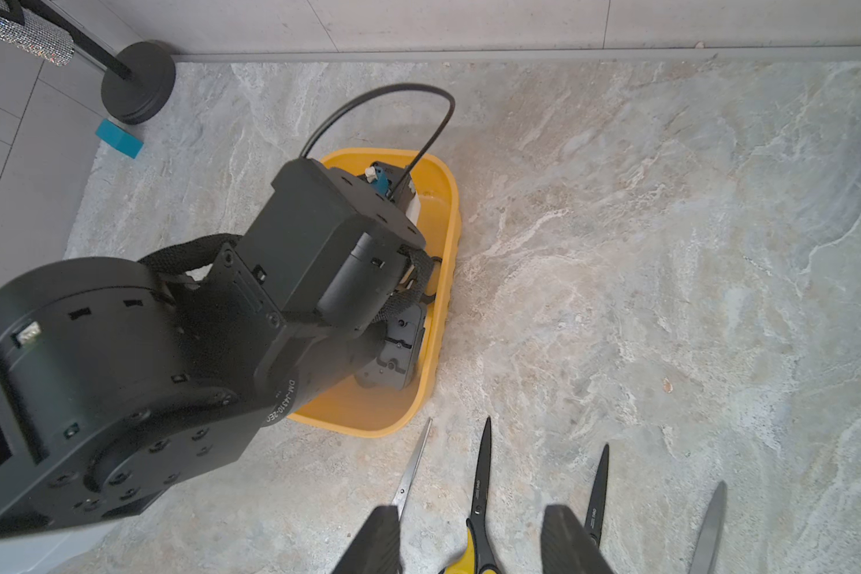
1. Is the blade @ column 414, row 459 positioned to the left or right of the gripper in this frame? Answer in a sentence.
Relative to my fingers, the blade @ column 414, row 459 is on my left.
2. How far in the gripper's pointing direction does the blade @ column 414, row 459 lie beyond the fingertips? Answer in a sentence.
Looking down the gripper's axis, the fingertips are behind the blade @ column 414, row 459 by 0.217 m.
